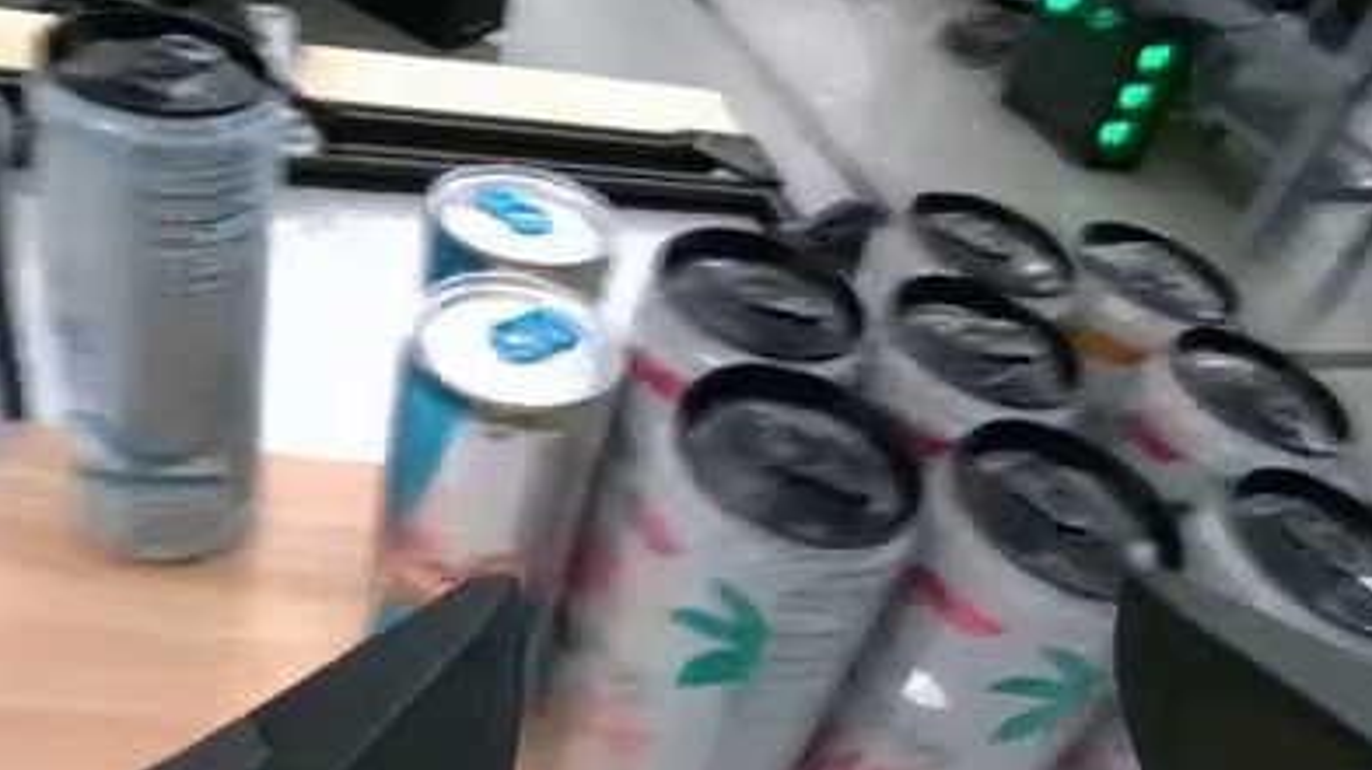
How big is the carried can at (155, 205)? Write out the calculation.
Actual span ≈ 15.8 cm
Edges: (155, 12), (155, 558)
Apparent span = 558 − 12 = 546 px
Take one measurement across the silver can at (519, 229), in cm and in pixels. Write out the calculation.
Actual span ≈ 5.0 cm
Edges: (429, 219), (610, 239)
Apparent span = √((610 − 429)² + (239 − 219)²) = 182 px
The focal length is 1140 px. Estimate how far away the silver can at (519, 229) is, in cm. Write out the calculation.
Depth = focal length × actual span / apparent span = 1140 × 5.0 / 182 = 31.3 cm
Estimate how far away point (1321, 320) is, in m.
2.959
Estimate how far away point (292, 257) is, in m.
0.578
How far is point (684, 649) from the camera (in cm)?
23.0
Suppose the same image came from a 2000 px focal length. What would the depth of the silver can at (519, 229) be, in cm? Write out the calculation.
Depth = focal length × actual span / apparent span = 2000 × 5.0 / 182 = 54.9 cm
